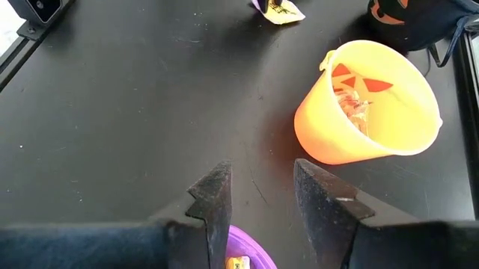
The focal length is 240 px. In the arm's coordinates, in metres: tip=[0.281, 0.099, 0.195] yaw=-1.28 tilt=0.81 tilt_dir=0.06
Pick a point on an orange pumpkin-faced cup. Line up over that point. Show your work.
Orange pumpkin-faced cup: at (364, 67)
Spot straight below the gripper: (208, 215)
Gap right in the picture: about 0.188 m
Gap up in the picture: about 0.186 m
Picture right, in the arm's axes = (cos(yaw), sin(yaw)) = (cos(-1.28), sin(-1.28)) = (0.287, -0.958)
Picture up, in the arm's axes = (-sin(yaw), cos(yaw)) = (0.958, 0.287)
Move = gap right * picture right + gap up * picture up = 0.188 * (0.287, -0.958) + 0.186 * (0.958, 0.287) = (0.232, -0.127) m
Target = tip + move = (0.281, 0.099) + (0.232, -0.127) = (0.513, -0.028) m
Length of the move = sqrt(0.232^2 + (-0.127)^2) = 0.264 m
Lined up before moving (within 0.02 m)? 0.264 >= 0.02, so no
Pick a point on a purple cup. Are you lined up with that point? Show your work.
Purple cup: at (242, 246)
Spot straight below the gripper: (208, 215)
Gap right in the picture: about 0.016 m
Gap up in the picture: about -0.031 m
Picture right, in the arm's axes = (cos(yaw), sin(yaw)) = (cos(-1.28), sin(-1.28)) = (0.287, -0.958)
Picture up, in the arm's axes = (-sin(yaw), cos(yaw)) = (0.958, 0.287)
Move = gap right * picture right + gap up * picture up = 0.016 * (0.287, -0.958) + (-0.031) * (0.958, 0.287) = (-0.025, -0.024) m
Target = tip + move = (0.281, 0.099) + (-0.025, -0.024) = (0.256, 0.075) m
Length of the move = sqrt((-0.025)^2 + (-0.024)^2) = 0.035 m
Lined up (within 0.02 m)? 0.035 >= 0.02, so no
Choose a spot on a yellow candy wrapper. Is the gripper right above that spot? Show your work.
Yellow candy wrapper: at (283, 14)
Spot straight below the gripper: (208, 215)
Gap right in the picture: about 0.112 m
Gap up in the picture: about 0.344 m
Picture right, in the arm's axes = (cos(yaw), sin(yaw)) = (cos(-1.28), sin(-1.28)) = (0.287, -0.958)
Picture up, in the arm's axes = (-sin(yaw), cos(yaw)) = (0.958, 0.287)
Move = gap right * picture right + gap up * picture up = 0.112 * (0.287, -0.958) + 0.344 * (0.958, 0.287) = (0.362, -0.009) m
Target = tip + move = (0.281, 0.099) + (0.362, -0.009) = (0.643, 0.090) m
Length of the move = sqrt(0.362^2 + (-0.009)^2) = 0.362 m
Lined up (within 0.02 m)? 0.362 >= 0.02, so no
